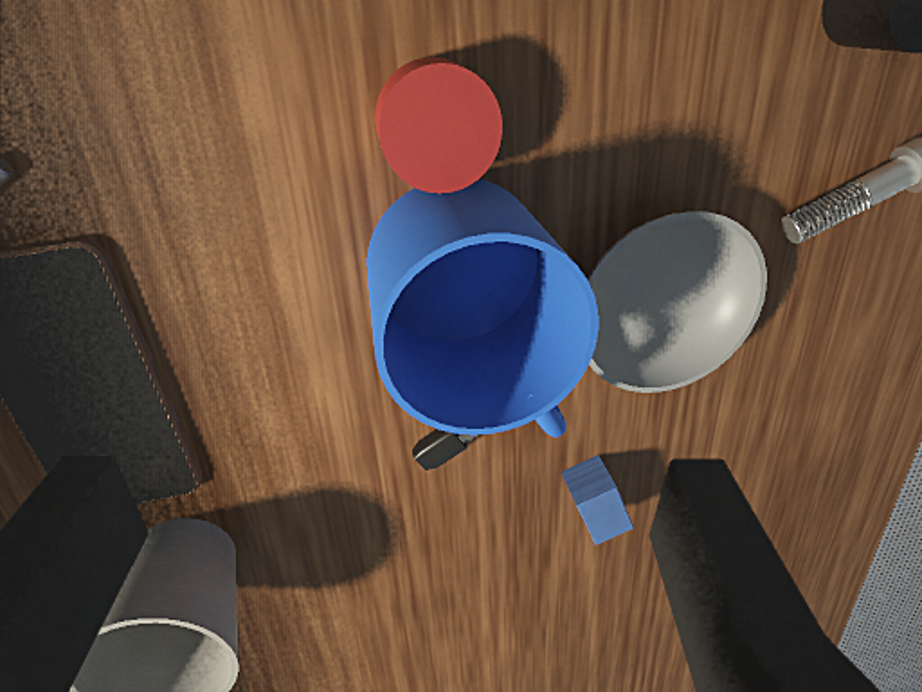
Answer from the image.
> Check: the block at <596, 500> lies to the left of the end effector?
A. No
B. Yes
A
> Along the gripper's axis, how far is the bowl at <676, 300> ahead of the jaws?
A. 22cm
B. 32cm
A
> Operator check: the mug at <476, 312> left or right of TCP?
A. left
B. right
B
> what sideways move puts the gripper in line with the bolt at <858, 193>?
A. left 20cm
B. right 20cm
B
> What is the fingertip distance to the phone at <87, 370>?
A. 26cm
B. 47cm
A
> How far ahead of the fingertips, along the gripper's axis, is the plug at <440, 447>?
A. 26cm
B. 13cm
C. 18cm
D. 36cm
C
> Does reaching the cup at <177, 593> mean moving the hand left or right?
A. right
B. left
B
